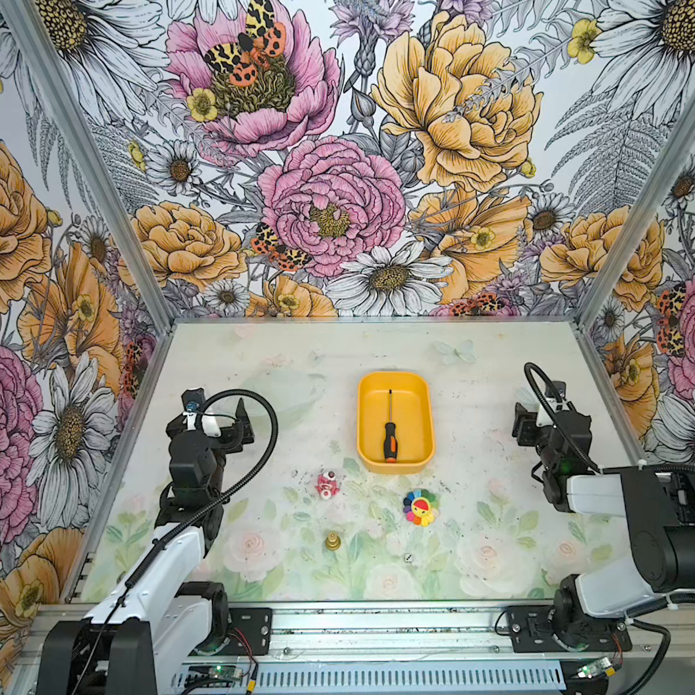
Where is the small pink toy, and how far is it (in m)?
(327, 487), 0.879 m
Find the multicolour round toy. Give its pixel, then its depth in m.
(420, 505), 0.881 m
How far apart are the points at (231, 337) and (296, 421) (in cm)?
33.5
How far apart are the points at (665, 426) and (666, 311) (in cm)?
25.1
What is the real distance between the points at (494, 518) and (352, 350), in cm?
54.8
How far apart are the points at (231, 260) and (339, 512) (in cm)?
67.6
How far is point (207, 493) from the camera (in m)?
0.650
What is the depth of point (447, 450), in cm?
98.7
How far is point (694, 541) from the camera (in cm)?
46.1
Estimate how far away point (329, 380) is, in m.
1.109
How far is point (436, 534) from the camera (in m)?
0.865
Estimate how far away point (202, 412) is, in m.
0.699
